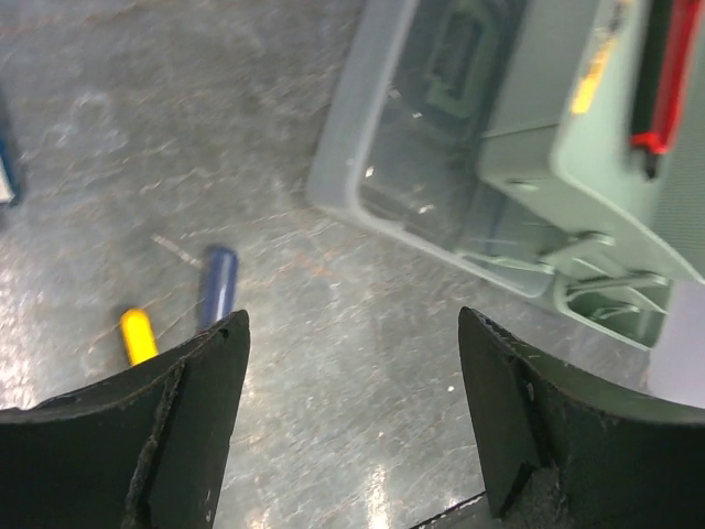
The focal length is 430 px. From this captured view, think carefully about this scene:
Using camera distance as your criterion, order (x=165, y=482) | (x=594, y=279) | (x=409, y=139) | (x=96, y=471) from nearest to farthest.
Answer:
(x=96, y=471) → (x=165, y=482) → (x=594, y=279) → (x=409, y=139)

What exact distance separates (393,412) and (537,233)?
23.9cm

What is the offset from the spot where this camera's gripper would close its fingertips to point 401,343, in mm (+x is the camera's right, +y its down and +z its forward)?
(45, 58, 286)

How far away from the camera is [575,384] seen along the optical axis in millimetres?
85

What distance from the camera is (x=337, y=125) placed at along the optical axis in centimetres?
33.4

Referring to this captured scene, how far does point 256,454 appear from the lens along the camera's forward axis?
365 mm

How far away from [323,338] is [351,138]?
184mm

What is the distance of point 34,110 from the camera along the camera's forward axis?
26.1 cm

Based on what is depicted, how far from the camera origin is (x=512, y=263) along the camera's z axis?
1.041ft

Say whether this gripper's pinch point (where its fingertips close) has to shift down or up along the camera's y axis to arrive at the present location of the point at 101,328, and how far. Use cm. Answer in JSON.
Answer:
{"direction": "down", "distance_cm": 2.4}

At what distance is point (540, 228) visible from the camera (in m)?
0.296

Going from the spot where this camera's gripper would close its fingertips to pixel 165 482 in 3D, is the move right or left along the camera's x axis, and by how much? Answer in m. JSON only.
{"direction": "left", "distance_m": 0.036}

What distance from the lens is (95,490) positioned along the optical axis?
6.3 cm

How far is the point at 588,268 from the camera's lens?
0.994 feet

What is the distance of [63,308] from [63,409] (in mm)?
257

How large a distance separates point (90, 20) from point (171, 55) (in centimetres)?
4.8

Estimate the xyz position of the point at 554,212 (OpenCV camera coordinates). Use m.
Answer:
(0.098, -0.027, 0.215)

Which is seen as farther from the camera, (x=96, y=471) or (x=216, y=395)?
(x=216, y=395)

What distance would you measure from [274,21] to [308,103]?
64 mm

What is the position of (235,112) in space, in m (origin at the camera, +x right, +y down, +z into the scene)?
(-0.093, -0.115, 0.324)

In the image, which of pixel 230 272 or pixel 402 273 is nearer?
pixel 230 272

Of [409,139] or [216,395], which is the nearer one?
[216,395]

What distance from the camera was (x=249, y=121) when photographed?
0.330 meters

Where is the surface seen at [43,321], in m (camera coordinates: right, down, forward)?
(-0.204, 0.036, 0.275)

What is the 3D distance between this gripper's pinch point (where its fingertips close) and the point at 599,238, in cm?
15.3

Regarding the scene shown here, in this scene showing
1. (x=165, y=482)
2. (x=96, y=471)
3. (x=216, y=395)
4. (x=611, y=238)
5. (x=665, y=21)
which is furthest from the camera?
(x=665, y=21)

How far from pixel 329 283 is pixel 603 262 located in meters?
0.213
